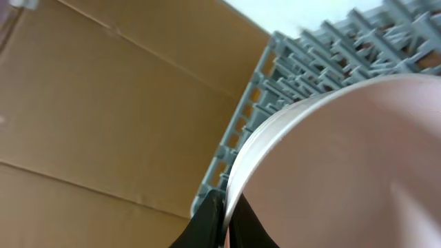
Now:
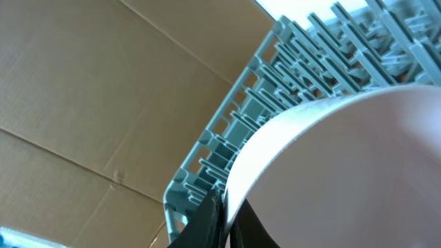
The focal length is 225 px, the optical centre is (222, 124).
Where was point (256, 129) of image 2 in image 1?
hidden
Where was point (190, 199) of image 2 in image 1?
hidden
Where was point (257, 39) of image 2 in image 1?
[253, 53]
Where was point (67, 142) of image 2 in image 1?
[92, 174]
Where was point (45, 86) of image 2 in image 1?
[67, 125]
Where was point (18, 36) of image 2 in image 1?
[39, 83]
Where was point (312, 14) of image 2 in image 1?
[304, 31]
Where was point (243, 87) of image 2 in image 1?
[250, 102]
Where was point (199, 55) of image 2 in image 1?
[202, 75]
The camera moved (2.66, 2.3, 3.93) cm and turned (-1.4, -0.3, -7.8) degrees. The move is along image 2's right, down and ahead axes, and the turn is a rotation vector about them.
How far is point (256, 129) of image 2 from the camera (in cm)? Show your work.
In image 1: hidden, so can't triangulate
Depth by eye: about 45.9 cm
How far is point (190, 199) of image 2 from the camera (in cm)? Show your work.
In image 1: hidden, so can't triangulate
Depth by eye: about 44.4 cm
